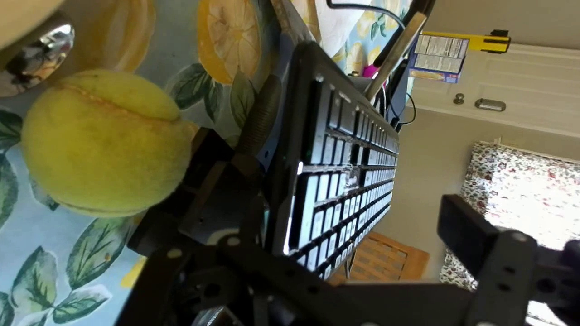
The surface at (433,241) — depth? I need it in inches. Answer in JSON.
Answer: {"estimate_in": 66.1}
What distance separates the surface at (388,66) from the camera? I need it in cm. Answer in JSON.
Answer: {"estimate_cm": 23.7}
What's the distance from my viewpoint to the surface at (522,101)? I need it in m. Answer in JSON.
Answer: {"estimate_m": 2.201}
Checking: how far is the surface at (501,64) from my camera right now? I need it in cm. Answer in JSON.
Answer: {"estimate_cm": 247.3}
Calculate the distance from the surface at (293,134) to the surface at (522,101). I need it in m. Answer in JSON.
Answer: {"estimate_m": 2.599}
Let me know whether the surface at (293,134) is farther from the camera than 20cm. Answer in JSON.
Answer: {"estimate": false}
